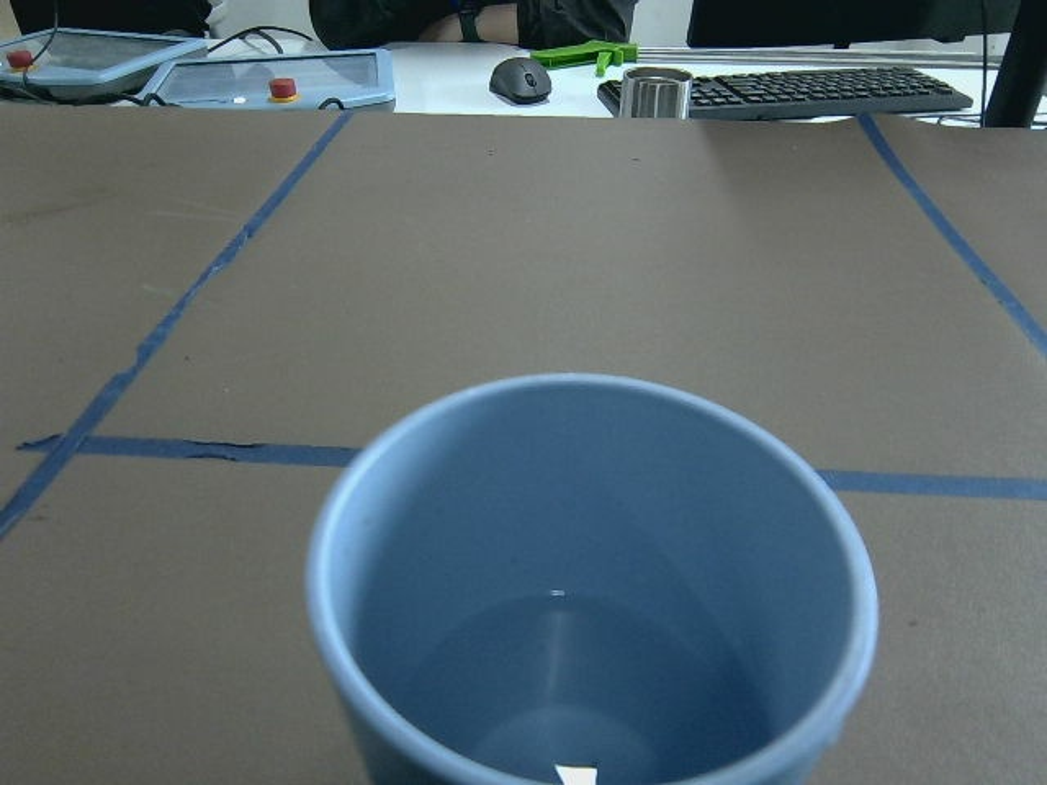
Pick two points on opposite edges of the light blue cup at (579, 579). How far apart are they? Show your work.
Real span ≈ 8.1 cm
Edge pixels: (308, 579), (872, 579)
Apparent span = 872 − 308 = 564 px
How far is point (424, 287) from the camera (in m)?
0.383
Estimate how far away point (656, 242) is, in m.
0.424
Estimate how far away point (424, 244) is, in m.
0.422
